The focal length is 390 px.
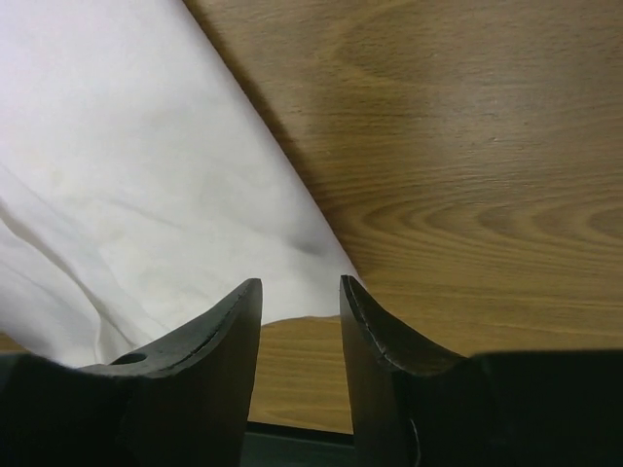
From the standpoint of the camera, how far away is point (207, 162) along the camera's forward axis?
0.506 feet

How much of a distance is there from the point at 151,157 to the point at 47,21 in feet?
0.17

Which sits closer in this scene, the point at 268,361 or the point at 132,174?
the point at 132,174

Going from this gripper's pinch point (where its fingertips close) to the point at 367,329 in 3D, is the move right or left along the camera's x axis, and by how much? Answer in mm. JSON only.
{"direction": "right", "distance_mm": 18}

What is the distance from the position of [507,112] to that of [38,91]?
170mm

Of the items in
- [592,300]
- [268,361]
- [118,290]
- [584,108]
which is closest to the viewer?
[584,108]

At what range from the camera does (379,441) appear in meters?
0.07

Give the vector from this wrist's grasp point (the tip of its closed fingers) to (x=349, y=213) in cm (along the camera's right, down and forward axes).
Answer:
(2.1, -2.9, 1.8)

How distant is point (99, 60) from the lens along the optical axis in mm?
132

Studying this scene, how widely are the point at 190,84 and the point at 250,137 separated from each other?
28 millimetres

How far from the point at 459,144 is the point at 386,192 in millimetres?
33

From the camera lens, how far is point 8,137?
6.09 inches

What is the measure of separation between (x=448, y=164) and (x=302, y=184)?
0.192 feet

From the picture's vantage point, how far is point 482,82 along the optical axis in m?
0.13

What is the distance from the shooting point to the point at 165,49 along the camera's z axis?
0.13m

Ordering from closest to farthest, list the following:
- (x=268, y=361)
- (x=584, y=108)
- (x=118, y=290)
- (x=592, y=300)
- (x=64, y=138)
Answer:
(x=584, y=108) < (x=64, y=138) < (x=592, y=300) < (x=118, y=290) < (x=268, y=361)

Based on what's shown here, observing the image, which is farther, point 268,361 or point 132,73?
point 268,361

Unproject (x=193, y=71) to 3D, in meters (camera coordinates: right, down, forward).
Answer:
(-0.042, -0.058, 0.135)

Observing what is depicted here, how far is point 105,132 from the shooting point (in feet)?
0.49

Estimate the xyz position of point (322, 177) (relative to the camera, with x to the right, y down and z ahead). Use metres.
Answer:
(0.004, -0.024, 0.159)

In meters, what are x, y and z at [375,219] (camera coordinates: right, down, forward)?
(0.027, -0.007, 0.167)

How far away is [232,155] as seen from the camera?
0.499 feet

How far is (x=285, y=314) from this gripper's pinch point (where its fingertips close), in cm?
6.3

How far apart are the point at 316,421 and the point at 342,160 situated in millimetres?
204

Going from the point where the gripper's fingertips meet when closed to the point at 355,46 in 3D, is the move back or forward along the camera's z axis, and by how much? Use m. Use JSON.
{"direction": "back", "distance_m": 0.021}

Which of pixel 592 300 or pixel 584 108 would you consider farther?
pixel 592 300

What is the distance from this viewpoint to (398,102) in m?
0.14
